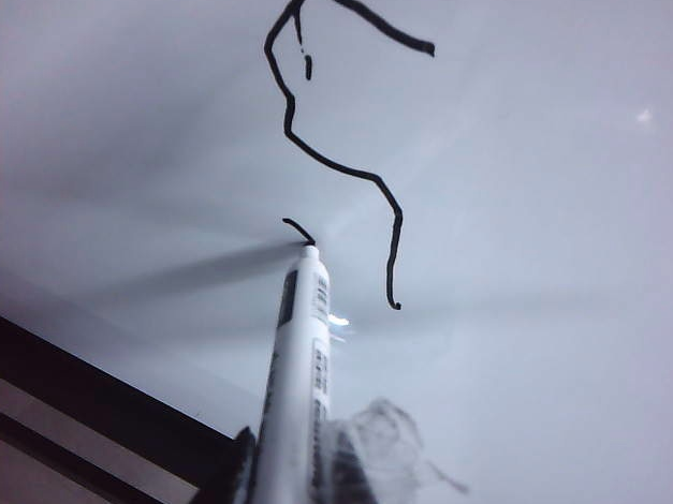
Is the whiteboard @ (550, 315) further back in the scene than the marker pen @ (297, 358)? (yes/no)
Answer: Yes
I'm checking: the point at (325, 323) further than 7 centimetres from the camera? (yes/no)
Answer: Yes
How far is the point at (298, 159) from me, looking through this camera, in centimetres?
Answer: 16.4 centimetres
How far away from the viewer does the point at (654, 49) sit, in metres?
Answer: 0.106 metres
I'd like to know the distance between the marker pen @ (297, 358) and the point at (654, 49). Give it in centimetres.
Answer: 10.5 centimetres
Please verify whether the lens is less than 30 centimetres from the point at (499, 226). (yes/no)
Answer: Yes
